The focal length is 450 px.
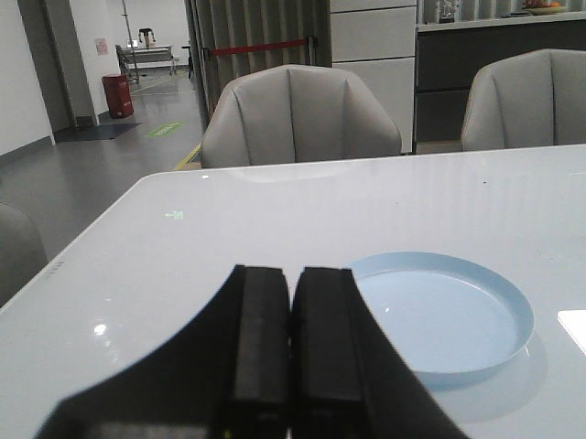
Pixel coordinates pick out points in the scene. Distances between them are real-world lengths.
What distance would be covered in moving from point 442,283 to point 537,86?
791 mm

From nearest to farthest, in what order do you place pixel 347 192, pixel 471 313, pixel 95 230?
pixel 471 313 → pixel 95 230 → pixel 347 192

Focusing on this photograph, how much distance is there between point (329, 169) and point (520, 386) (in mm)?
572

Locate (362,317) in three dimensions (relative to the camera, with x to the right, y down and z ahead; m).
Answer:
(0.014, 0.025, 0.093)

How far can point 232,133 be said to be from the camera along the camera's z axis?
1102 mm

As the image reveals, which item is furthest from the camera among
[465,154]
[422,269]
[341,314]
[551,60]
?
[551,60]

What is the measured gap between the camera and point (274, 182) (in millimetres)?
816

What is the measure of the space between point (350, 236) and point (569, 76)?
2.605ft

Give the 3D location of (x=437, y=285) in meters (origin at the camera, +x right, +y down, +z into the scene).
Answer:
(0.147, 0.089, 0.463)

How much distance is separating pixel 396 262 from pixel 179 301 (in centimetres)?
24.1

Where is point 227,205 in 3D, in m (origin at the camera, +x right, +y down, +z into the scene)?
(-0.107, 0.010, 0.726)

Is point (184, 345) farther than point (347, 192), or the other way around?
point (347, 192)

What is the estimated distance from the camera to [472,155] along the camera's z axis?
87.8cm

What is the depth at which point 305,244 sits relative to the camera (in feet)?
1.88

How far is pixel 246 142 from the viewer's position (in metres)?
1.14

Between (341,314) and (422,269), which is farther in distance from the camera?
(422,269)

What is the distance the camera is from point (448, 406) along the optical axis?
320 millimetres

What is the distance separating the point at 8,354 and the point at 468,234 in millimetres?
512

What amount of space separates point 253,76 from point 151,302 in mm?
823

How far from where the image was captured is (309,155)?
1180mm

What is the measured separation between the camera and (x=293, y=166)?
899 mm

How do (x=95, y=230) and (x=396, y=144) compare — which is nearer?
(x=95, y=230)

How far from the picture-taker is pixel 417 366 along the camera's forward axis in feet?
1.18
